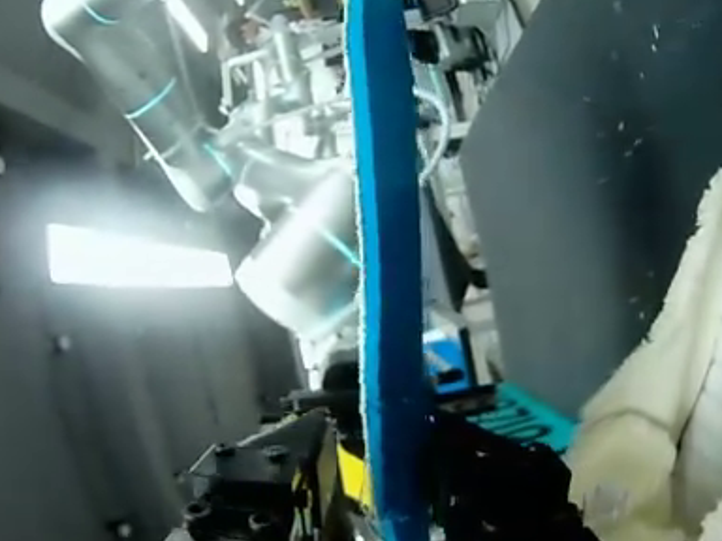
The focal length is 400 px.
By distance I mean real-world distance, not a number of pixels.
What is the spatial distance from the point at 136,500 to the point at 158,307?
1.89m

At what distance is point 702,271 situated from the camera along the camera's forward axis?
0.12m

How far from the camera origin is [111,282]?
2130 mm

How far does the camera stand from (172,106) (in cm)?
52.9

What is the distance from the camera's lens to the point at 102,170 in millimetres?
2880

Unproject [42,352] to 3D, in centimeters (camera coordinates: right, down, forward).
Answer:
(-228.3, 57.0, 212.4)

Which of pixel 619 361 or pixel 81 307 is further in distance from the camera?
pixel 81 307

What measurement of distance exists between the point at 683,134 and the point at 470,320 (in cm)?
124.4

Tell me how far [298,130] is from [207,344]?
318.9cm

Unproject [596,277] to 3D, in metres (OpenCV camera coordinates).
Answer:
(0.199, 0.005, 0.296)

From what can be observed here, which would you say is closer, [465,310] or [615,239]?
[615,239]

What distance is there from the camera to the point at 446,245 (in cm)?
128.4

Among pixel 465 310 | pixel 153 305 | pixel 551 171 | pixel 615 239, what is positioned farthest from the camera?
pixel 153 305

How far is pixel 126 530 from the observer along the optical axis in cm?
240.4

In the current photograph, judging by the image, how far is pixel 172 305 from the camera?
380.7 centimetres

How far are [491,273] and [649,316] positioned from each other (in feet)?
1.43

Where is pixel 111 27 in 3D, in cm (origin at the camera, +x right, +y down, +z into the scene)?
(-33.9, -32.7, 38.3)

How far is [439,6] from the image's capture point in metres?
1.60

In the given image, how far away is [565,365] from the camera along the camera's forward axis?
39.8cm

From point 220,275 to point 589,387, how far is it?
12.260 feet

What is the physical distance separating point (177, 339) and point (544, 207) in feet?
13.51

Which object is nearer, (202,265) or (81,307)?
(81,307)

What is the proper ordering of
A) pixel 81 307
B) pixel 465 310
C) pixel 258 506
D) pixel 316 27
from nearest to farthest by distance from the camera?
1. pixel 258 506
2. pixel 465 310
3. pixel 316 27
4. pixel 81 307
